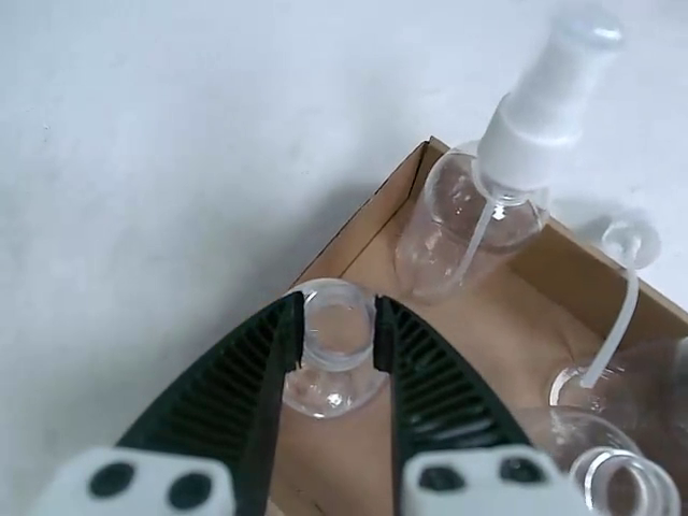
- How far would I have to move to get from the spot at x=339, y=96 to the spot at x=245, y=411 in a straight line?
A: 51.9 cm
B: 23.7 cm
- B
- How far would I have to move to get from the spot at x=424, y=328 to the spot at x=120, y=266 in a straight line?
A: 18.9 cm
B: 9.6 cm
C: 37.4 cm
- A
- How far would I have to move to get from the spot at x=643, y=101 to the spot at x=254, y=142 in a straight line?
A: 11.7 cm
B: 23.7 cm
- B
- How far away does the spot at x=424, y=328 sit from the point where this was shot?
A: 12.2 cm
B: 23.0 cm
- A
